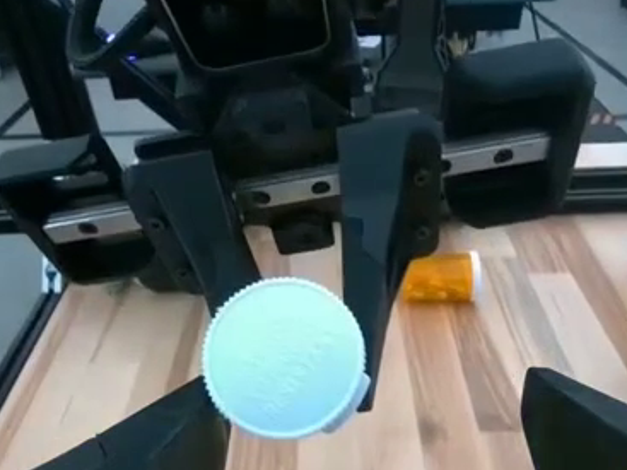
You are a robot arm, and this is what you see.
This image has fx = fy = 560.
Operator: Which way is the white cap at (284,346) from the hand, and how far along each of the hand's axes?
Robot: Left: 0.018 m, up: 0.017 m and back: 0.014 m
